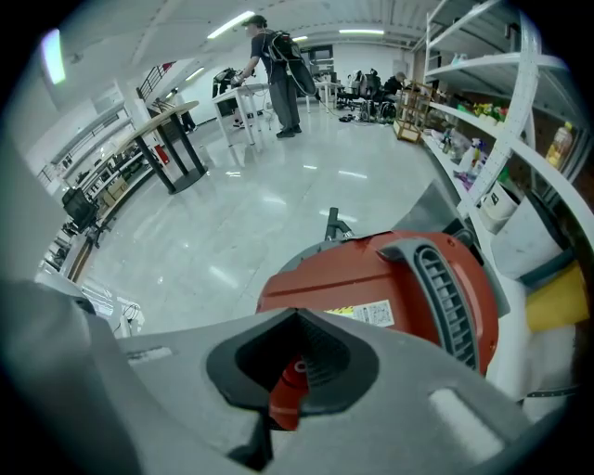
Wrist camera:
Input: What's the z-distance of the surface at [208, 303] from the camera, in cm?
Output: about 53.0 centimeters
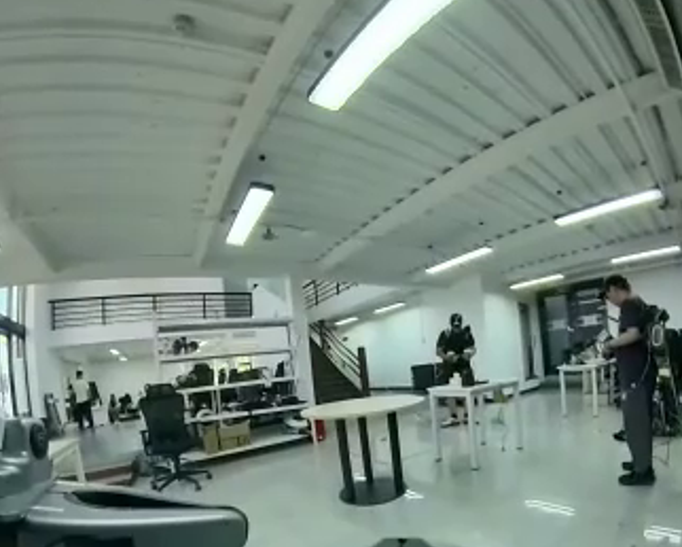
Input: What's the z-distance of the surface at [388, 85] from the camera, in cm?
Output: about 222.7 centimeters
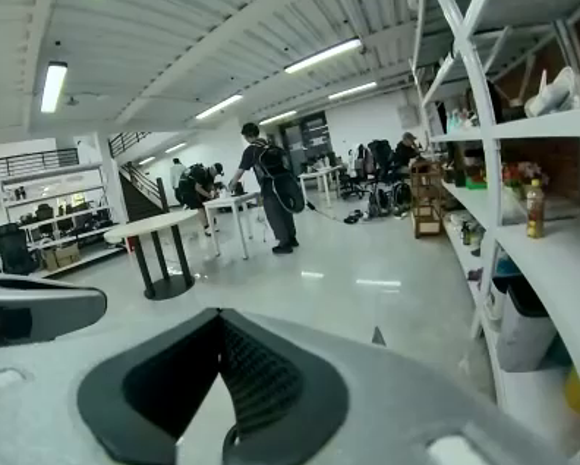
Input: What's the z-distance of the surface at [87, 154] from the camera, in cm?
Output: about 393.1 centimeters
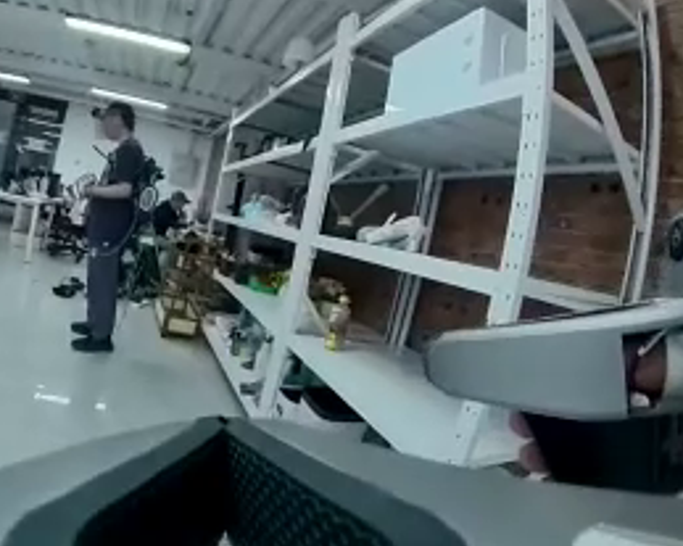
Input: What's the z-distance of the surface at [317, 104] from the camera, in cm?
Output: about 250.0 centimeters
